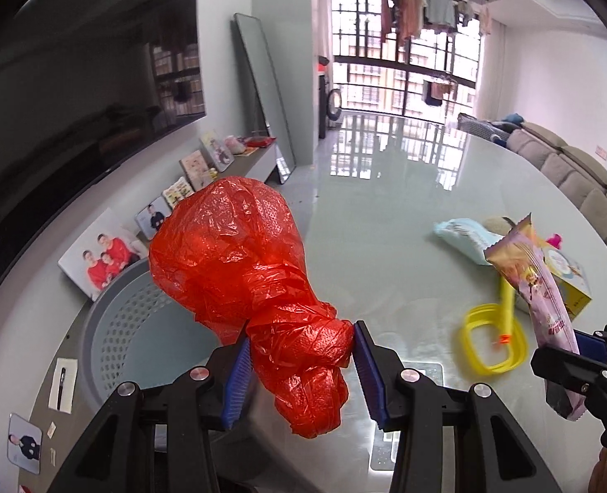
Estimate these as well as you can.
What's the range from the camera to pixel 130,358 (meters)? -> I'd estimate 0.29 m.
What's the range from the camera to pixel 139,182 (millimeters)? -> I'd estimate 870 mm.
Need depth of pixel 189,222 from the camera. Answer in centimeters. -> Close to 11 cm.
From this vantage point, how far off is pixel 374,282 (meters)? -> Pixel 374,282 sits about 0.25 m away.
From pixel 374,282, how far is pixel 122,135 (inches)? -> Around 37 in.
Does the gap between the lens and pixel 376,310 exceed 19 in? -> No
